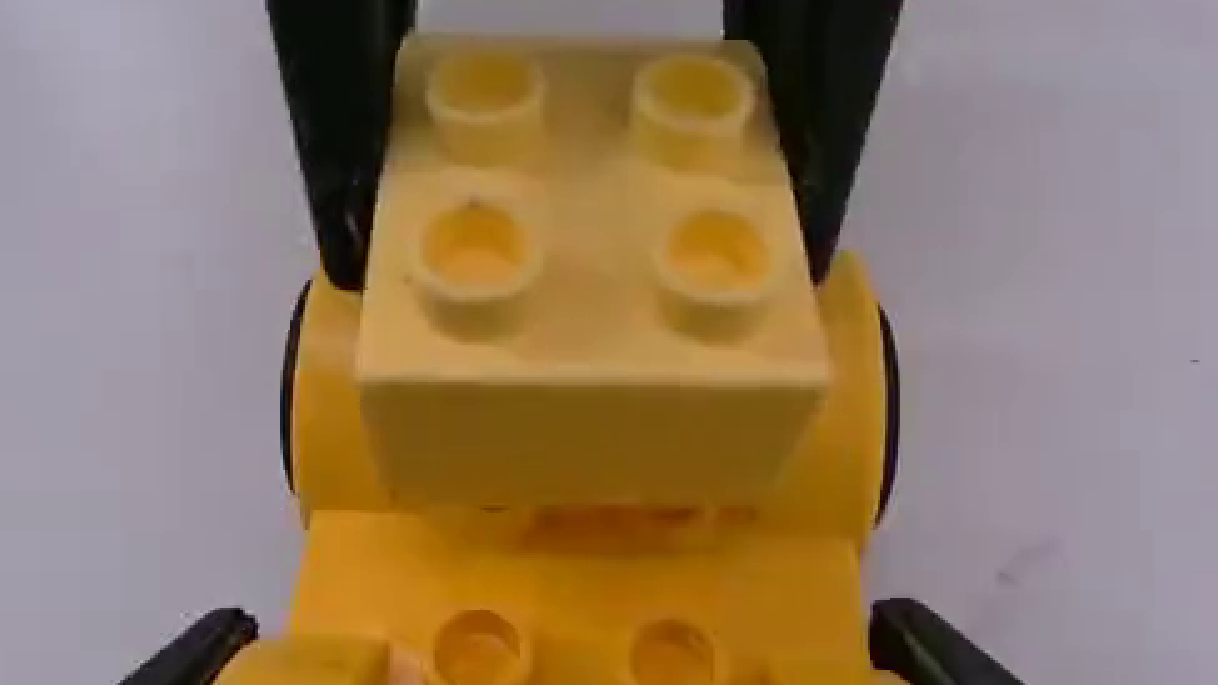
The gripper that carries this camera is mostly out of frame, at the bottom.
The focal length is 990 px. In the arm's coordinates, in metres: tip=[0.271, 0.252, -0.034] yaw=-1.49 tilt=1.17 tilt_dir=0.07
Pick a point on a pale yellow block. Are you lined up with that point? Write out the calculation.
Pale yellow block: at (596, 431)
Going straight down, the gripper lands at: (570, 661)
Offset right in the picture ≈ 0.001 m
Offset up in the picture ≈ 0.003 m
Picture right, in the arm's axes = (cos(yaw), sin(yaw)) = (cos(-1.49), sin(-1.49)) = (0.081, -0.997)
Picture up, in the arm's axes = (-sin(yaw), cos(yaw)) = (0.997, 0.081)
Move = offset right × picture right + offset up × picture up = 0.001 × (0.081, -0.997) + 0.003 × (0.997, 0.081) = (0.003, -0.001) m
New position = tip + move = (0.271, 0.252) + (0.003, -0.001) = (0.274, 0.251) m
Length of the move = √(0.003² + (-0.001)²) = 0.003 m
Lined up (within 0.02 m)? 0.003 < 0.02, so yes
